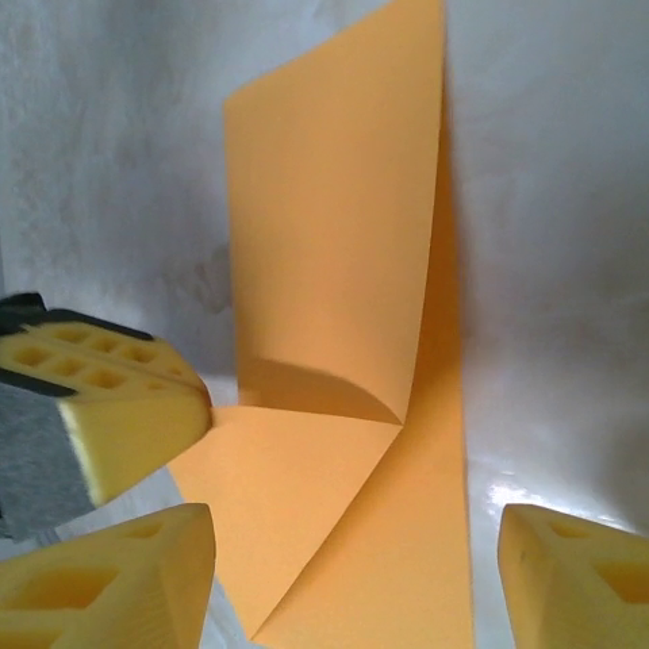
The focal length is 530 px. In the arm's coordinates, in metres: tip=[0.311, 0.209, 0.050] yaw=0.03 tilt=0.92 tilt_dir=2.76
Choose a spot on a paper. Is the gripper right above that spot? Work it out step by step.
Paper: pixel (331, 476)
Spot straight below the gripper: (489, 474)
Gap right in the picture ~ -0.047 m
Gap up in the picture ~ -0.013 m
Picture right, in the arm's axes = (cos(yaw), sin(yaw)) = (cos(0.03), sin(0.03)) = (1.000, 0.030)
Picture up, in the arm's axes = (-sin(yaw), cos(yaw)) = (-0.030, 1.000)
Move = gap right * picture right + gap up * picture up = -0.047 * (1.000, 0.030) + (-0.013) * (-0.030, 1.000) = (-0.047, -0.014) m
New position = tip + move = (0.311, 0.209) + (-0.047, -0.014) = (0.264, 0.195) m
Length of the move = sqrt((-0.047)**2 + (-0.014)**2) = 0.049 m
Lined up (within 0.02 m)? 0.049 >= 0.02, so no
